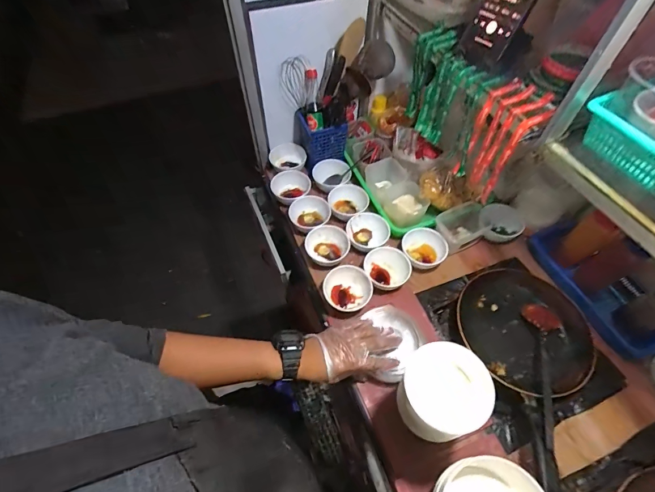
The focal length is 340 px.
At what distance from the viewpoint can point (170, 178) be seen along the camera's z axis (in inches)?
38.59

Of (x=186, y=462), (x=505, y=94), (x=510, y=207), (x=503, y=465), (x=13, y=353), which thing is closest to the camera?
(x=13, y=353)

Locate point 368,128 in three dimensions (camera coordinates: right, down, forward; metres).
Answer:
(0.104, -0.297, 0.856)

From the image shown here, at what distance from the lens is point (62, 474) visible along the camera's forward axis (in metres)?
0.18

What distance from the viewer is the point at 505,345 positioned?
64.4 centimetres

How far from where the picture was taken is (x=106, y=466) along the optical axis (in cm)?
19.7

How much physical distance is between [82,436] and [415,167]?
0.75 metres

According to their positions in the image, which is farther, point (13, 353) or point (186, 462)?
point (186, 462)

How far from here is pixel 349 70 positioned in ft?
2.43

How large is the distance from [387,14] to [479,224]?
1.610 feet

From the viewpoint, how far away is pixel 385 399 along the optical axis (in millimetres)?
583

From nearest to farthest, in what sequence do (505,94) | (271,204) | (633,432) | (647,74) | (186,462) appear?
(186,462) → (647,74) → (505,94) → (633,432) → (271,204)

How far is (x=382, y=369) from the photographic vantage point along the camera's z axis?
57.4cm

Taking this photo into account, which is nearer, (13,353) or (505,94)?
(13,353)

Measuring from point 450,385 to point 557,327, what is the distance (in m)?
0.32

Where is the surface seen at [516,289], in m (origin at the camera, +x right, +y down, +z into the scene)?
(0.384, 0.089, 0.688)

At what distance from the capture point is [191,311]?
1.20 metres

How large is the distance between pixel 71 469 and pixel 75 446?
0.038 feet

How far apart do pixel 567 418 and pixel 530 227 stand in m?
0.39

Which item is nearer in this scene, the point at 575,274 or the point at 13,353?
the point at 13,353

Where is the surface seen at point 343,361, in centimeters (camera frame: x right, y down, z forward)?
(2.6, 18.7, 54.9)

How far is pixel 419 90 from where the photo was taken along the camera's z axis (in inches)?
26.46

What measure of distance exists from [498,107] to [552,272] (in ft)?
1.36
